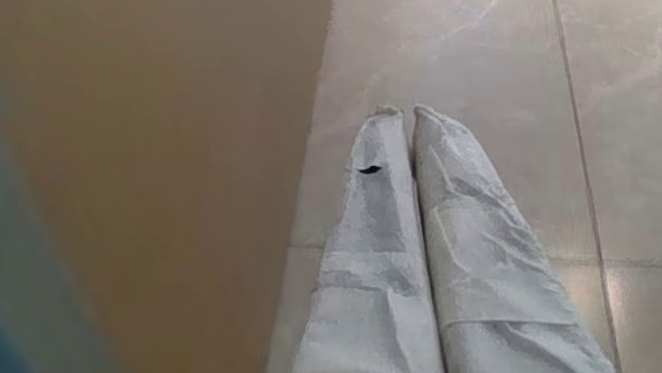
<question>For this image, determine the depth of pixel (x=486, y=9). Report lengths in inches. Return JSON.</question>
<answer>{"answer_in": 52.2}</answer>
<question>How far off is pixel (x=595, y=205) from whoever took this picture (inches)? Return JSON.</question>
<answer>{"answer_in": 39.7}</answer>
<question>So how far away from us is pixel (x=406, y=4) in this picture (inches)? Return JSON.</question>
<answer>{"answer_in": 53.0}</answer>
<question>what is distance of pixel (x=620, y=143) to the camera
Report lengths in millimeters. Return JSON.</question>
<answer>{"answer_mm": 1085}</answer>
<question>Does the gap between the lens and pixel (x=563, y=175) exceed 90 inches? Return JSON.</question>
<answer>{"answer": false}</answer>
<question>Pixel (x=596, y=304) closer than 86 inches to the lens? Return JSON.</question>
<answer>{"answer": true}</answer>
